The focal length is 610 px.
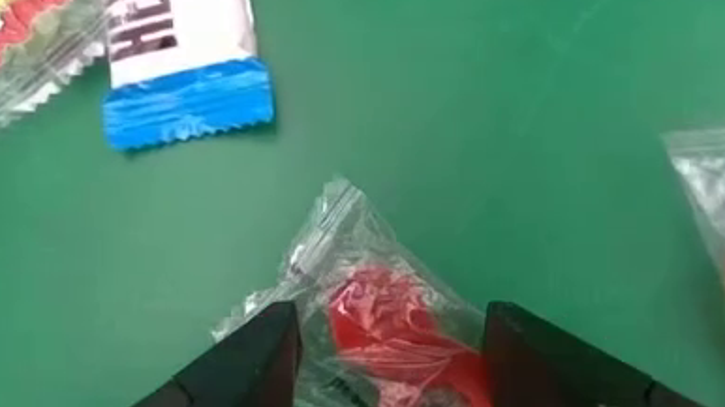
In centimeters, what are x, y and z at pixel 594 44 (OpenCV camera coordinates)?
(4.6, -3.2, 12.7)

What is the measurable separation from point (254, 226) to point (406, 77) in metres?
0.042

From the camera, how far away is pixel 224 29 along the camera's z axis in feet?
0.388

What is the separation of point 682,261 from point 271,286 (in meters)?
0.077

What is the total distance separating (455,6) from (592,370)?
8.0 centimetres

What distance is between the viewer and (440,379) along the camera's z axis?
0.358 feet

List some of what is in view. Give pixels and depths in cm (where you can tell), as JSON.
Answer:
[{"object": "green tabletop", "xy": [494, 89], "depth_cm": 12.4}, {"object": "clear-wrapped red gummy", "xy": [404, 387]}]

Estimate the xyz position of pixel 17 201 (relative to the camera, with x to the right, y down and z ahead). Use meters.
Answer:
(-0.069, 0.000, 0.116)

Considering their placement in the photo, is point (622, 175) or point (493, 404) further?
point (622, 175)

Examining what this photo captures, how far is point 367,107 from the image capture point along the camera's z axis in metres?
0.122

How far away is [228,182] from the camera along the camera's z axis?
0.118 meters

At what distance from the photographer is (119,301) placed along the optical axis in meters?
0.112

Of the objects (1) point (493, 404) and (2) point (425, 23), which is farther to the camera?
(2) point (425, 23)

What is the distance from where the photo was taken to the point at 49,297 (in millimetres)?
112

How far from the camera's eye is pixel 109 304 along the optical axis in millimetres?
112

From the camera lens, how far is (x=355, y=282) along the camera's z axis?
0.113 m

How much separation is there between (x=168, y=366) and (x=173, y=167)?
3.9 cm
